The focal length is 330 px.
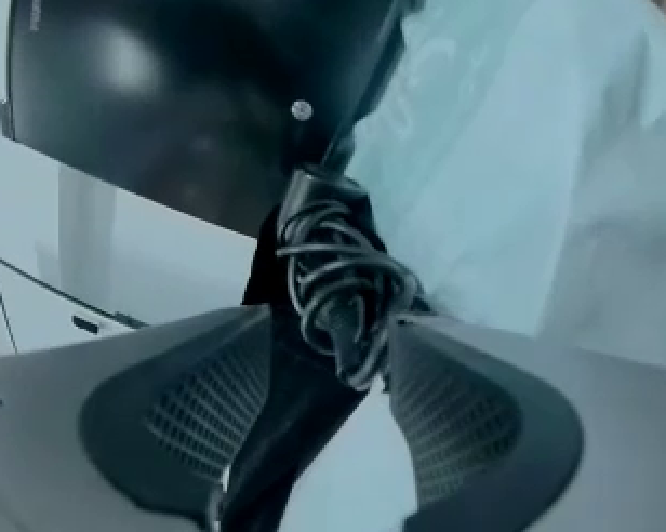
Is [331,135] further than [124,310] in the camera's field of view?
No

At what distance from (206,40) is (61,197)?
3.460 feet

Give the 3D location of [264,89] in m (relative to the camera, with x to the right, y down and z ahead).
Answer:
(-0.072, -0.176, 0.295)

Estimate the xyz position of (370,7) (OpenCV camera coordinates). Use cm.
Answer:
(3.8, -24.0, 24.1)

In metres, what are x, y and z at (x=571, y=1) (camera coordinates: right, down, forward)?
(0.127, -0.123, 0.106)

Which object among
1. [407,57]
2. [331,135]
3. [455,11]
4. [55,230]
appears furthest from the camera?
[55,230]

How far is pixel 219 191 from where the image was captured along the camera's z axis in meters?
0.38

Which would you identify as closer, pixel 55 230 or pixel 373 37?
pixel 373 37

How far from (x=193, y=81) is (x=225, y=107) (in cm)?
4.5

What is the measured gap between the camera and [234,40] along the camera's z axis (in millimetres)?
256

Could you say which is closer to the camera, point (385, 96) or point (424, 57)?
point (424, 57)

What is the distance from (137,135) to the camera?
0.33 meters

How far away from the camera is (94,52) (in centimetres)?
25.0

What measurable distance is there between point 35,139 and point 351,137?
0.42m

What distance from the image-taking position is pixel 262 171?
1.198 feet

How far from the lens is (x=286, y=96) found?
0.30m

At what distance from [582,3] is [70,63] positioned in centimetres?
46.6

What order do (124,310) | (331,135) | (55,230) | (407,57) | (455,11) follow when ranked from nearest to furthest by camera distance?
(455,11)
(407,57)
(331,135)
(55,230)
(124,310)

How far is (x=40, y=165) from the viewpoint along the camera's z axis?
0.83 m

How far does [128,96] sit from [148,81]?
3.2cm

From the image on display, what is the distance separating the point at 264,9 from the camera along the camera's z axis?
237 mm

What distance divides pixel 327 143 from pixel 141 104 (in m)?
0.22

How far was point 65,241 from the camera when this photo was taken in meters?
1.10
